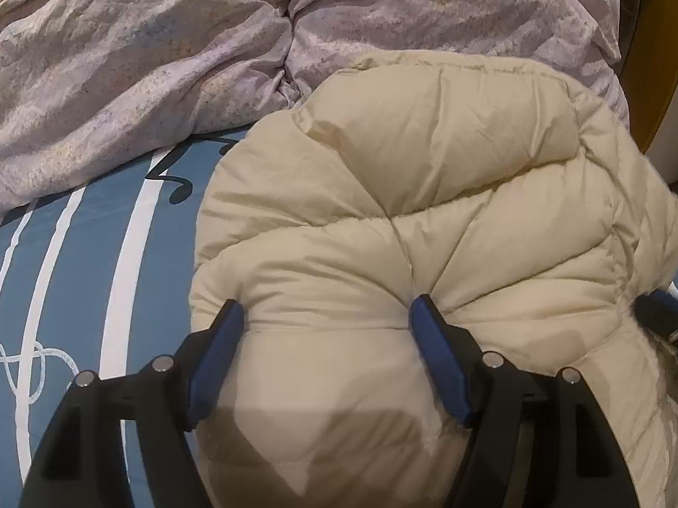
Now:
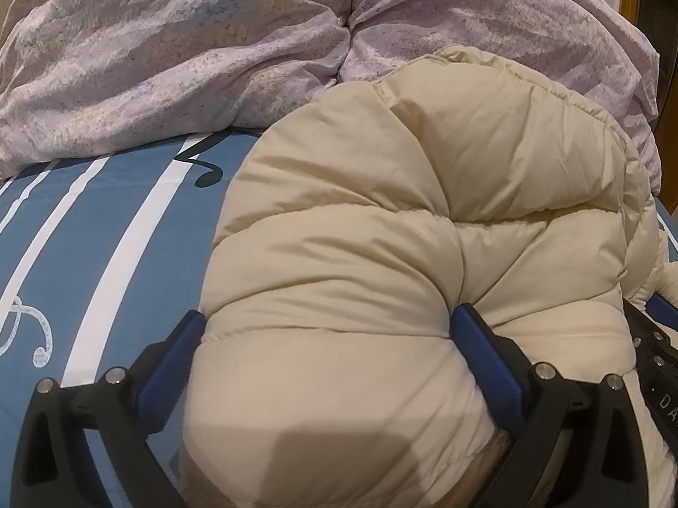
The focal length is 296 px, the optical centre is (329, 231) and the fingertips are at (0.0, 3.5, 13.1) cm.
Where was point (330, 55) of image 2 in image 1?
[274, 48]
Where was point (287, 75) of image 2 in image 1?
[235, 79]
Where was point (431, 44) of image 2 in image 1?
[371, 22]
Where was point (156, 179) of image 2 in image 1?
[133, 203]
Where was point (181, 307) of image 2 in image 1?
[182, 325]
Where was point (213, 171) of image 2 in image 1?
[183, 185]
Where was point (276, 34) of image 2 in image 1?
[217, 40]
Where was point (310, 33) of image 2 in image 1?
[250, 33]
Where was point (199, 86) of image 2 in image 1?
[155, 106]
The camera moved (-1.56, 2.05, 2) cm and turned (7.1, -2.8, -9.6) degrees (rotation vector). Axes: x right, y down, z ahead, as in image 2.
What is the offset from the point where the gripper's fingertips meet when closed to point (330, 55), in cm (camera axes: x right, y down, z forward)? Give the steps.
Match in image 1: (274, 48)
Lens distortion: too large to triangulate
Depth by eye ≈ 27.5 cm
Right of the camera ≈ 0.0 cm
Down from the camera ≈ -18.8 cm
Offset = (right, down, depth) - fingertips = (0.0, -18.8, 27.5) - (0.0, 3.5, 13.1) = (0.0, -22.3, 14.4) cm
Between the fingers? no
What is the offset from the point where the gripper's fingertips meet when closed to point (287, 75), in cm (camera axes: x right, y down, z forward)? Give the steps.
Match in image 1: (235, 79)
Lens distortion: too large to triangulate
Depth by eye ≈ 25.7 cm
Right of the camera ≈ -4.1 cm
Down from the camera ≈ -15.1 cm
Offset = (right, down, depth) - fingertips = (-4.1, -15.1, 25.7) - (0.0, 3.5, 13.1) = (-4.1, -18.6, 12.6) cm
Between the fingers? no
